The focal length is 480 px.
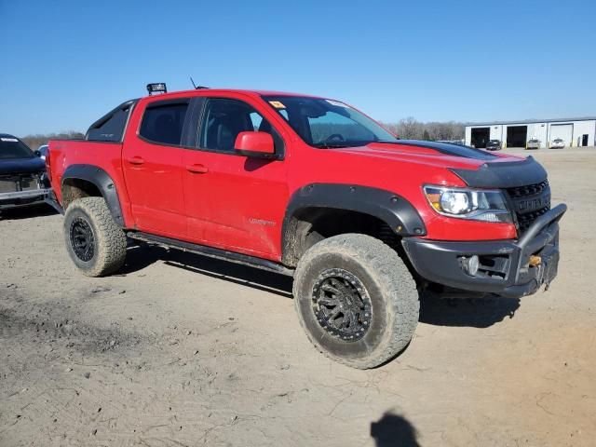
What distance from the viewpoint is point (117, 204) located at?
5.12 m

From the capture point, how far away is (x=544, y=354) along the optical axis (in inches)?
138

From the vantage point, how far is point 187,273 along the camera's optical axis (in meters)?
5.83

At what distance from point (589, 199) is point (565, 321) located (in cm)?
800

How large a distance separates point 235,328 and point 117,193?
2.07m

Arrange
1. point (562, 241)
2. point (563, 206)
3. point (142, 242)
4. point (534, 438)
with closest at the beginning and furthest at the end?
point (534, 438) < point (563, 206) < point (142, 242) < point (562, 241)

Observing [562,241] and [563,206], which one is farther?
[562,241]

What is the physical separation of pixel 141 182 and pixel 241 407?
106 inches

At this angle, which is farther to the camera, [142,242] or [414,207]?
[142,242]

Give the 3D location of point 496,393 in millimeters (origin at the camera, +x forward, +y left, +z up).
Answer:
(3033, -1252, -1071)

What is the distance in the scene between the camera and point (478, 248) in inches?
117

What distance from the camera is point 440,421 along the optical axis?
277 centimetres

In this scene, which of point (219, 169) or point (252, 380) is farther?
point (219, 169)

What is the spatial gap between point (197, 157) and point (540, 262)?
2842 millimetres

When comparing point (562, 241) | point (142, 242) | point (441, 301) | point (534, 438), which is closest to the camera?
point (534, 438)

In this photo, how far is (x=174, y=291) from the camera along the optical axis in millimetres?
5145

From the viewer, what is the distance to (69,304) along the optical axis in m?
4.75

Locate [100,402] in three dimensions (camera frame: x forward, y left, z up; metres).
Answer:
(2.98, 1.22, -1.11)

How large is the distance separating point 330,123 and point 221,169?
1.06 metres

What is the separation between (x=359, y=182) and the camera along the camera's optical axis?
327cm

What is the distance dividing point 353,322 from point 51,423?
1.96m

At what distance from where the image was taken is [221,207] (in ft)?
13.5

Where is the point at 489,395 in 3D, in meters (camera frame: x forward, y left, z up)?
(3.02, -1.20, -1.08)
